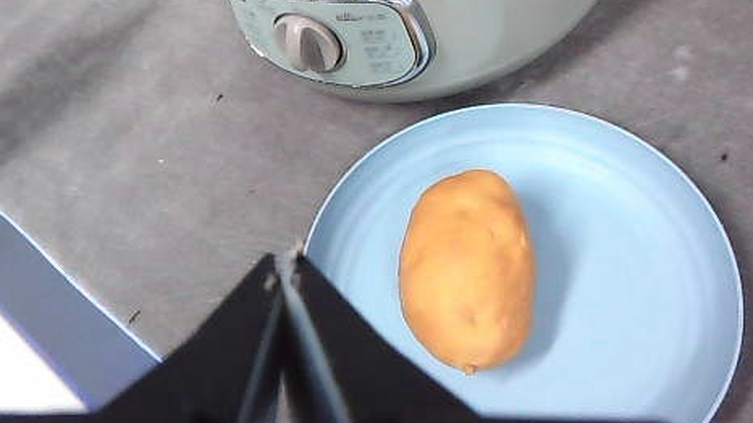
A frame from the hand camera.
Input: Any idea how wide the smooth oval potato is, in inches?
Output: Somewhere near 2.3 in.
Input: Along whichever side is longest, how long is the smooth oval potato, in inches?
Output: Estimated 3.6 in.
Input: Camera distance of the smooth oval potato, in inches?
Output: Around 12.6 in.
